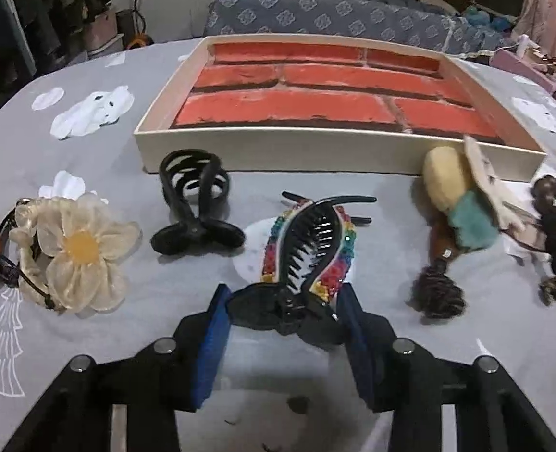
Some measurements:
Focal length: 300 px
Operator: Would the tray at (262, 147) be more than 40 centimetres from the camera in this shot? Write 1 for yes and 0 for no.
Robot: 0
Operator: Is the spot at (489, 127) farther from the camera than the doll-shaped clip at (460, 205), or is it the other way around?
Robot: spot at (489, 127)
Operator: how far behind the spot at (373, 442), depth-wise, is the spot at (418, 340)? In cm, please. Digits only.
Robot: 2.9
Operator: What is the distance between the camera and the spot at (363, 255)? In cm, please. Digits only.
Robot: 15.3
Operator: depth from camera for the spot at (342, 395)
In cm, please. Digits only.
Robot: 10.6
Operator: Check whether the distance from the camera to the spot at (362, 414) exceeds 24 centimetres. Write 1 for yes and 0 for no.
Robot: 0
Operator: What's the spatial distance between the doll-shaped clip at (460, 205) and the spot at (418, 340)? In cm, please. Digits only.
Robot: 7.4
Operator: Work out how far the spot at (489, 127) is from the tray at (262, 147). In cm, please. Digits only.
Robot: 25.5
